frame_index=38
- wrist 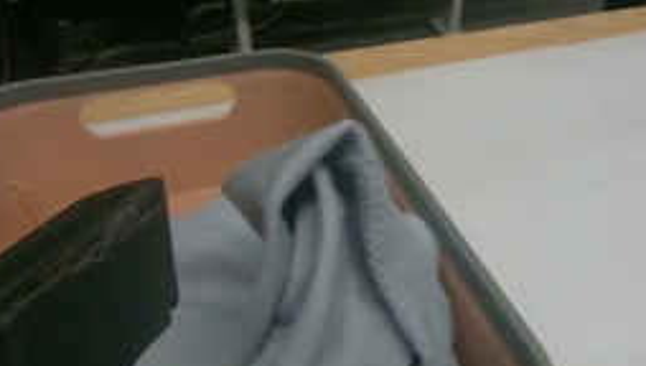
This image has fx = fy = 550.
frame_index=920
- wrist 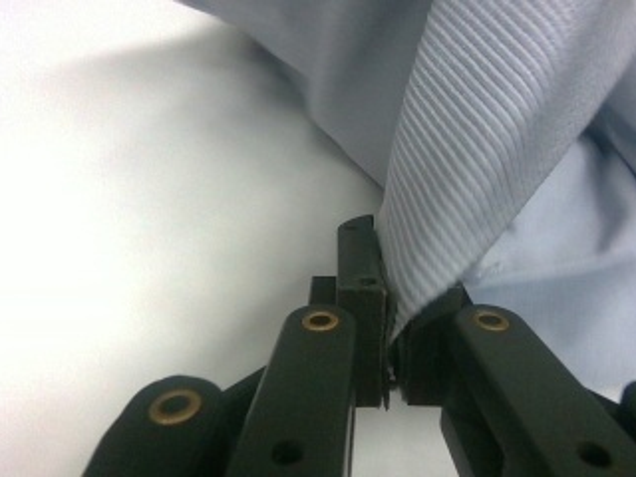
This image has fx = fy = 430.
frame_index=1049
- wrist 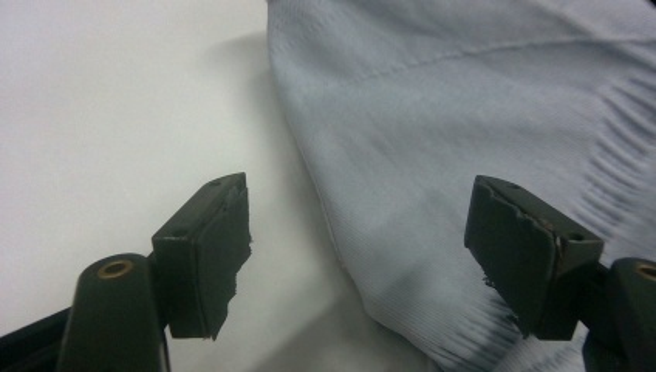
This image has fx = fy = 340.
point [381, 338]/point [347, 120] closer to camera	point [381, 338]
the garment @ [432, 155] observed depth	17.1 cm
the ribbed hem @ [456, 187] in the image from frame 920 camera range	7.9 cm
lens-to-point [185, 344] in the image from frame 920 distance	16.2 cm
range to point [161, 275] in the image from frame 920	17.8 cm
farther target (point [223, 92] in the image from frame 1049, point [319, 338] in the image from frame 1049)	point [223, 92] in the image from frame 1049
